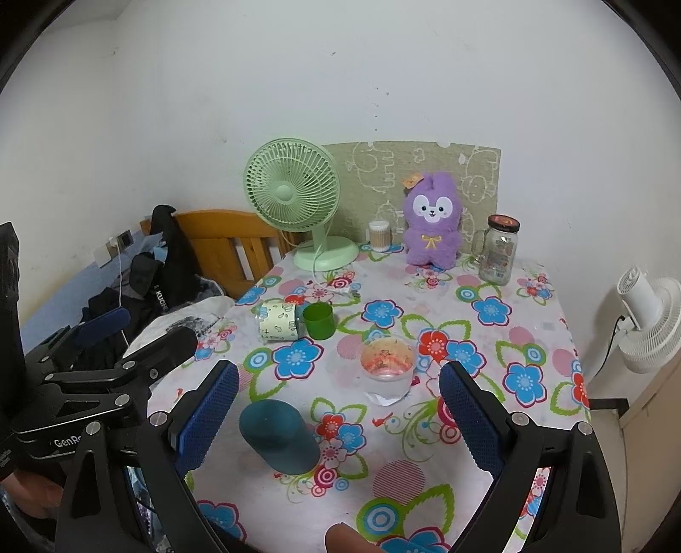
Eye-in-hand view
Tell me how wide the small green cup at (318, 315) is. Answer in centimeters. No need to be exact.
5 cm
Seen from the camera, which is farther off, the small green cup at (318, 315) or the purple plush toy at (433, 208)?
the purple plush toy
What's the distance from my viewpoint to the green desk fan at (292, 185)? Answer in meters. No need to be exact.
0.48 m
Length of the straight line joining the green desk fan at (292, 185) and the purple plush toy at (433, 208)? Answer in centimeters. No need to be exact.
31 cm
